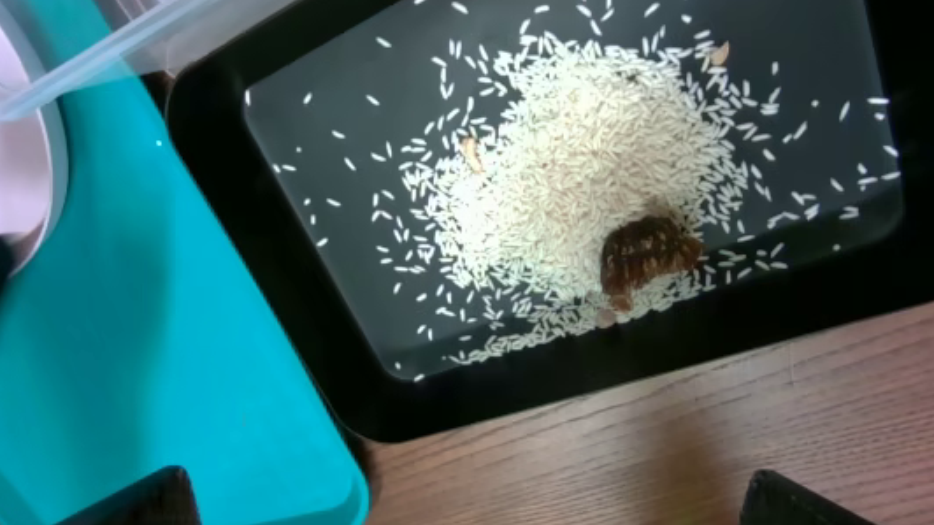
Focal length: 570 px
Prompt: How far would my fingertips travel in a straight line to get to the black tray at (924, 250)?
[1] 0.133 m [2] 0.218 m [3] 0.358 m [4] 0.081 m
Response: 2

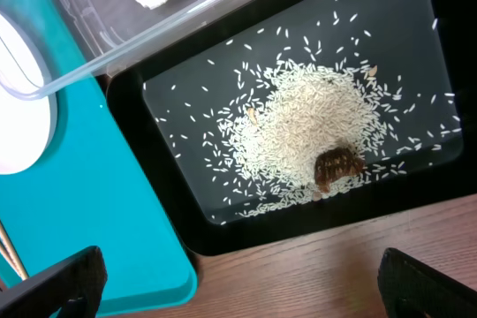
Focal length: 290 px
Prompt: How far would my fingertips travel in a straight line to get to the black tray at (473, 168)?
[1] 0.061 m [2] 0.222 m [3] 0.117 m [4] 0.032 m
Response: 2

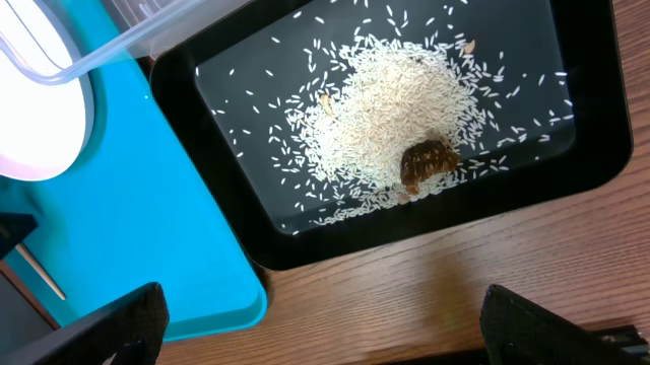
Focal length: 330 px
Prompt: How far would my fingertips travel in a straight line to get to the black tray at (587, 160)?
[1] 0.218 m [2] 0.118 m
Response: 1

